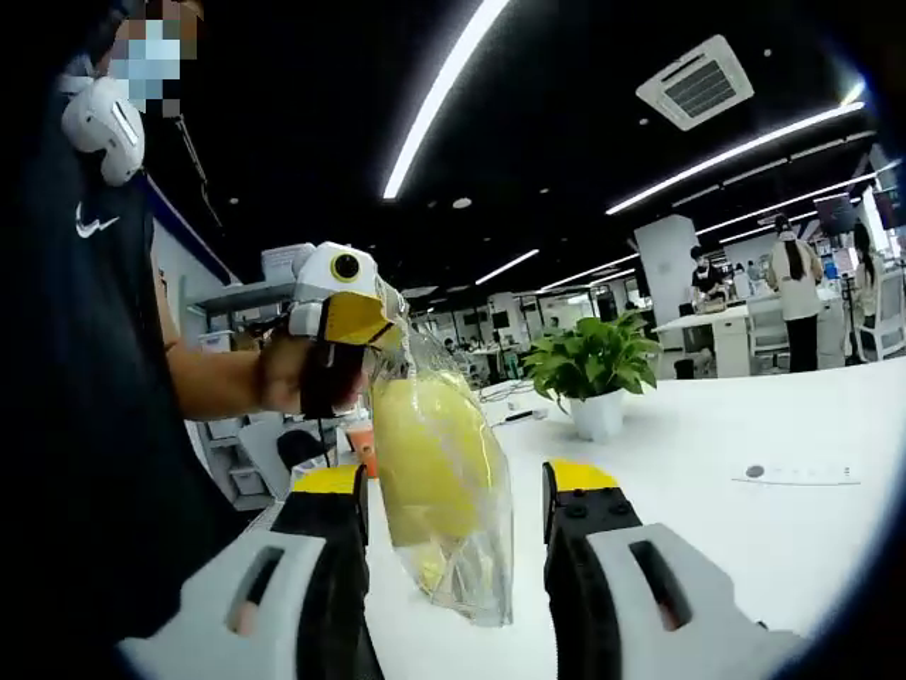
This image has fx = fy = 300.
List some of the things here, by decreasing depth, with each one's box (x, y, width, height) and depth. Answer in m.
1. white storage box: [260, 245, 42, 37], 2.036 m
2. grey metal shelf: [187, 280, 107, 36], 1.939 m
3. white storage box: [229, 466, 37, 30], 1.791 m
4. grey metal shelf: [234, 493, 41, 18], 1.763 m
5. white storage box: [207, 418, 35, 21], 1.730 m
6. white storage box: [198, 330, 36, 23], 1.719 m
7. white chair: [238, 418, 52, 82], 1.097 m
8. orange container: [345, 422, 33, 57], 0.755 m
9. green potted plant: [524, 310, 137, 132], 0.599 m

